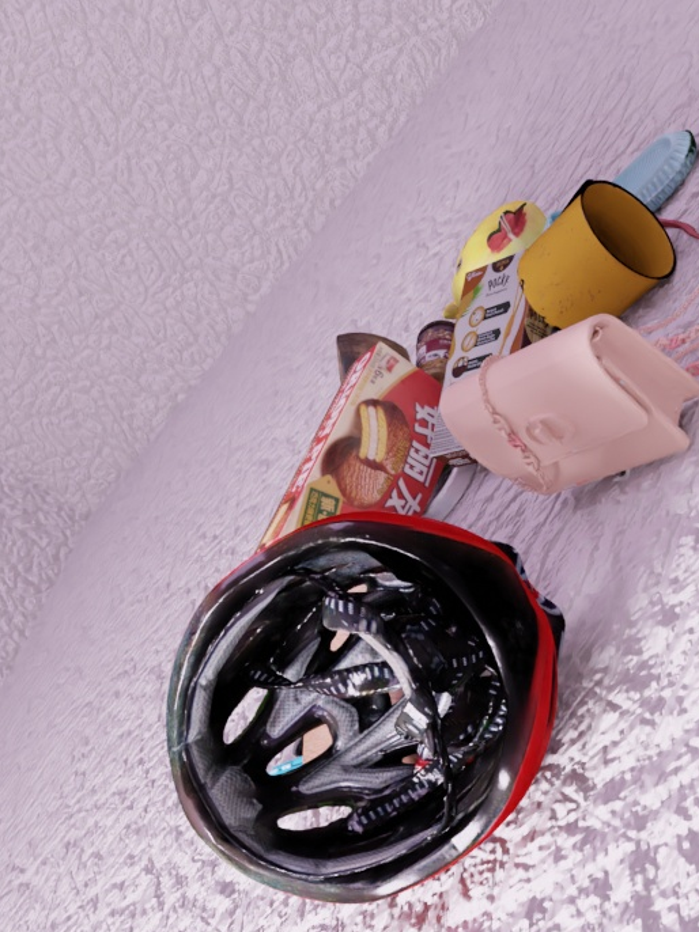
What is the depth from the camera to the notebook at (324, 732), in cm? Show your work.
Opposite edges: (358, 585), (318, 756)
Real size across the line of sight ≈ 13.3 cm
Apparent size = √((358 − 318)² + (756 − 585)²) = 176 px
Focal length ≈ 1250 px
Distance = focal length × real size ÷ apparent size = 1250 × 13.3 ÷ 176 = 94.5 cm
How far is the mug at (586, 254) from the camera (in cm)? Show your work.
Opposite edges: (647, 206), (542, 318)
Real size across the line of sight ≈ 12.9 cm
Apparent size = √((647 − 542)² + (318 − 206)²) = 154 px
Distance = focal length × real size ÷ apparent size = 1250 × 12.9 ÷ 154 = 104.7 cm
